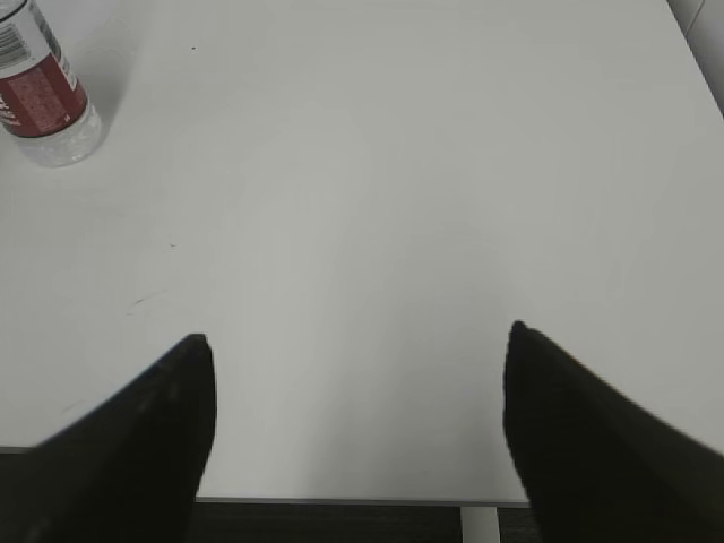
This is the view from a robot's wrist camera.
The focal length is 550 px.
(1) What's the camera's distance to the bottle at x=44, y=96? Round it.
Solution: Roughly 38 centimeters
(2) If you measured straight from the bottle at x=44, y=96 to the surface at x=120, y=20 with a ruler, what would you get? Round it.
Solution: Roughly 19 centimeters
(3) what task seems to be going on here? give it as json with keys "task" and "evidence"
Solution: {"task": "unclear", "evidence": "the gripper is over a mostly empty table and isn't holding anything visible"}
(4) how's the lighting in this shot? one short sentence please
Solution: the light is dim and soft, with the tabletop looking greyish.
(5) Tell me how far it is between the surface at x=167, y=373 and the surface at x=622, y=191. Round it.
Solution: Roughly 39 centimeters
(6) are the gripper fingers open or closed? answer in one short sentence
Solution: the gripper fingers are wide open.
